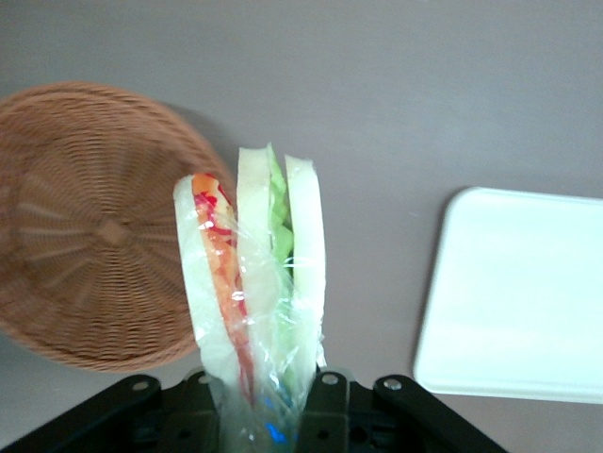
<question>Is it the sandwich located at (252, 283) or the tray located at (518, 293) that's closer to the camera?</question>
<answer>The sandwich</answer>
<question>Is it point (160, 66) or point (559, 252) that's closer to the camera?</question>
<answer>Point (160, 66)</answer>
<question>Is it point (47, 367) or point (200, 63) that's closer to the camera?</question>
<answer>Point (200, 63)</answer>
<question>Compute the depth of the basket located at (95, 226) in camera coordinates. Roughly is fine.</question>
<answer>About 391 millimetres</answer>
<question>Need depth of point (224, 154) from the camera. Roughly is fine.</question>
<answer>About 388 millimetres</answer>
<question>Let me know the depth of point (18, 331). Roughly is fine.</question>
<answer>About 382 millimetres</answer>
